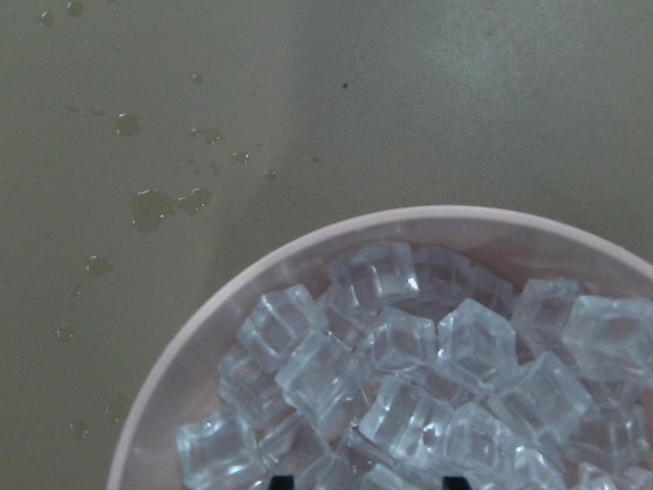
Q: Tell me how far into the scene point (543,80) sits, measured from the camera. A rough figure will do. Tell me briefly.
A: Close to 9in.
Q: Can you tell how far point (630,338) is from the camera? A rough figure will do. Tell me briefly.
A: Point (630,338) sits about 6in away.
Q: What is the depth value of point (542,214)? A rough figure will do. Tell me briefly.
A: About 9in.
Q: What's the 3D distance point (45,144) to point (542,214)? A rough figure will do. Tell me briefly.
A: approx 10in
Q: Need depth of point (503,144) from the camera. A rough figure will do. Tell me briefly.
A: That's 9in.
